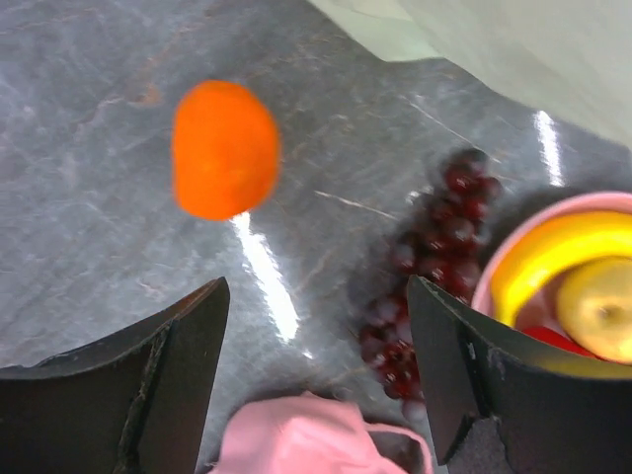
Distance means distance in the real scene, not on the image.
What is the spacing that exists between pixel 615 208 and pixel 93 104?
38.8 cm

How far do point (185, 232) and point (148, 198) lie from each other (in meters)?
0.035

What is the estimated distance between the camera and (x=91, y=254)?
28.8 centimetres

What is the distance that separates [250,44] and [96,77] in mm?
108

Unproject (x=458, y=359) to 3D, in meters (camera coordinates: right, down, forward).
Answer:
(0.034, 0.030, 0.095)

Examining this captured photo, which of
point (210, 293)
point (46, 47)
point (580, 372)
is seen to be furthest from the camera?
point (46, 47)

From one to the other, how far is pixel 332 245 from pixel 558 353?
0.226 meters

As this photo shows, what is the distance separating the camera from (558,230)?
0.278 m

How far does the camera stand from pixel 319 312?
1.024 ft

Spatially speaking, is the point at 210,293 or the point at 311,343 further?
the point at 311,343

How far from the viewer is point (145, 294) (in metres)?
0.298

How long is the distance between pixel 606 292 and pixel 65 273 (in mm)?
390

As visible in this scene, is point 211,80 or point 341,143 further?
point 341,143

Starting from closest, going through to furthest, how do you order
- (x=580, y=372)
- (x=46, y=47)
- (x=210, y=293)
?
1. (x=580, y=372)
2. (x=210, y=293)
3. (x=46, y=47)

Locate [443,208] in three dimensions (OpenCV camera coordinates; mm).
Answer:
(87, -21, 277)

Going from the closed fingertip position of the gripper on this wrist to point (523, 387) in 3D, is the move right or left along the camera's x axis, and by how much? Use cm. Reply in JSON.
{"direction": "right", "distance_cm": 3.6}

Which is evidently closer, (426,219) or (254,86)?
(254,86)

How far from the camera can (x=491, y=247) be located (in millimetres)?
310

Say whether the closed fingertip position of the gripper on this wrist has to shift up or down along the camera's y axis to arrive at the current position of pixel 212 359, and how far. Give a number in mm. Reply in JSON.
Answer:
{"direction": "down", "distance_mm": 22}

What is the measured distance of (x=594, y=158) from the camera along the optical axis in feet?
0.994

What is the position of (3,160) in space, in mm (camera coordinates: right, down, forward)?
(-224, -55, 269)

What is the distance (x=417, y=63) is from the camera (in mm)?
277

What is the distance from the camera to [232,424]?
31.0 cm

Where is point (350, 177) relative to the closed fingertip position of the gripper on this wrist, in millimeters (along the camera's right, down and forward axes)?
(23, -64, 142)

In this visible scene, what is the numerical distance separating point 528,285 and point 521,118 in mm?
126

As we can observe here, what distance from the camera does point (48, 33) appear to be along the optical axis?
0.835 ft

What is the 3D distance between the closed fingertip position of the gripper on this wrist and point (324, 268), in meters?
0.155
